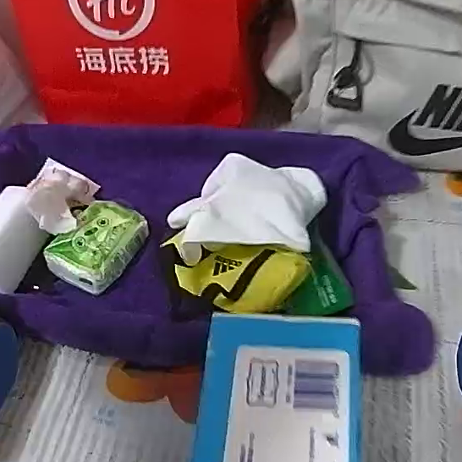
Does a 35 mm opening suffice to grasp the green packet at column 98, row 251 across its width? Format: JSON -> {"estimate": false}
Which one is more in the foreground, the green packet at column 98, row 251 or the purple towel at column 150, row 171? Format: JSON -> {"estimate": "green packet"}
